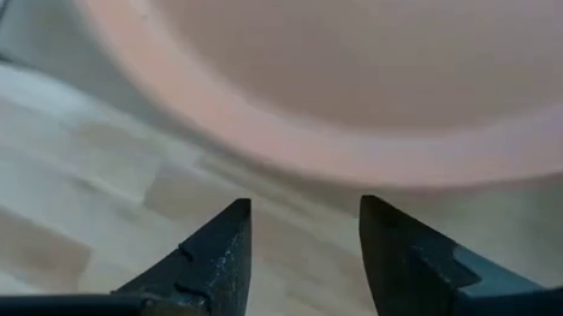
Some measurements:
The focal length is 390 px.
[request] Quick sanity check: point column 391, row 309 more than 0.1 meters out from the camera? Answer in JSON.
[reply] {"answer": false}
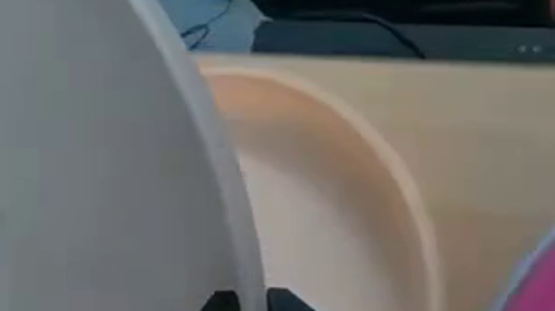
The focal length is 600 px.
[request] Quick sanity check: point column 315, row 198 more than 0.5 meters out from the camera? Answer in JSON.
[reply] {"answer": false}
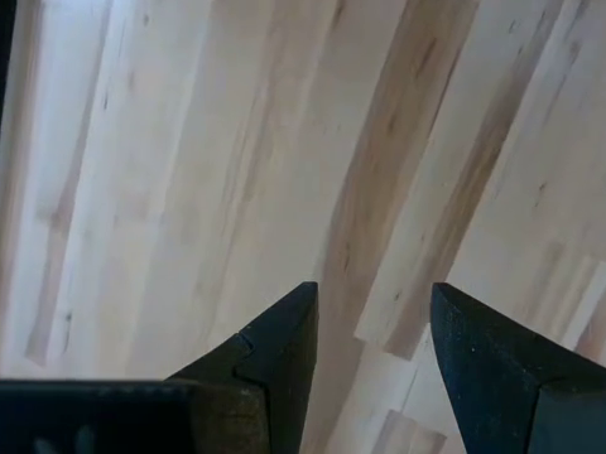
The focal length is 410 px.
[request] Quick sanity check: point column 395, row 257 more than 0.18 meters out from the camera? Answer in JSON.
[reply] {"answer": true}
